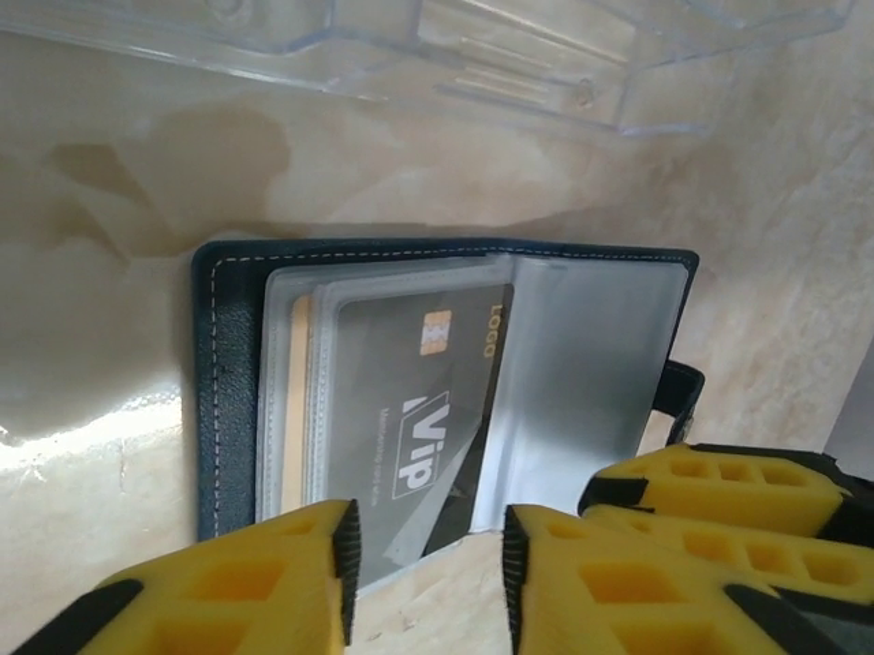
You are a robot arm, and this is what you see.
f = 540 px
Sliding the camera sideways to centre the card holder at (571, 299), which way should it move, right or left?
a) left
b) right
b)
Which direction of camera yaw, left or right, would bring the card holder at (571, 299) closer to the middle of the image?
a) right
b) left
a)
